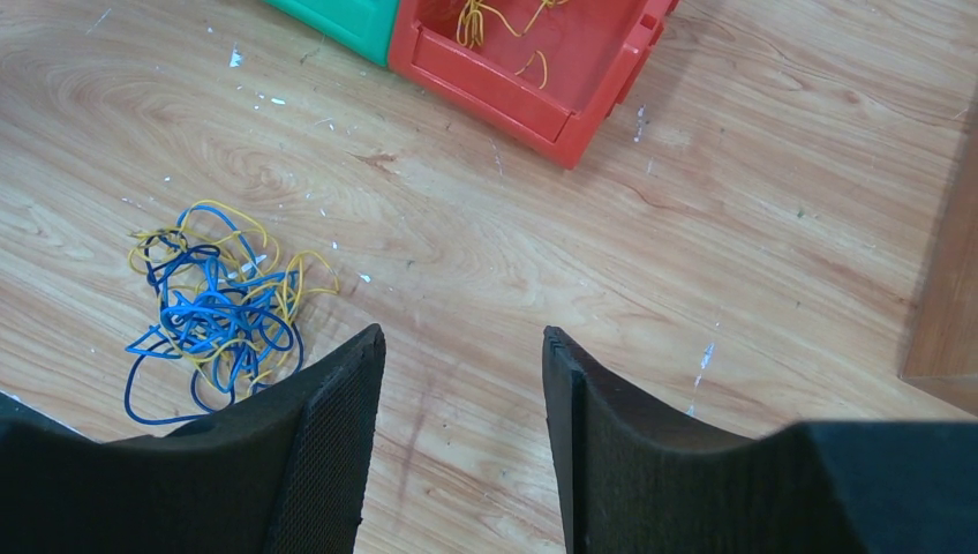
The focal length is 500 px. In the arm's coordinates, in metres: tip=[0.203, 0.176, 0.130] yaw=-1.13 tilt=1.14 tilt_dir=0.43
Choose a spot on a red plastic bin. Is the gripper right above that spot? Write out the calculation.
Red plastic bin: pixel (595, 35)
Where the gripper would land: (471, 371)
Offset right in the image ≈ 0.077 m
Offset up in the image ≈ 0.206 m
Image right, in the arm's axes = (cos(yaw), sin(yaw)) = (cos(-1.13), sin(-1.13)) = (0.427, -0.904)
Image up, in the arm's axes = (-sin(yaw), cos(yaw)) = (0.904, 0.427)
Move = offset right × image right + offset up × image up = 0.077 × (0.427, -0.904) + 0.206 × (0.904, 0.427) = (0.219, 0.018) m
New position = tip + move = (0.203, 0.176) + (0.219, 0.018) = (0.422, 0.194) m
Length of the move = √(0.219² + 0.018²) = 0.220 m
Lined up (within 0.02 m)? 0.220 ≥ 0.02, so no
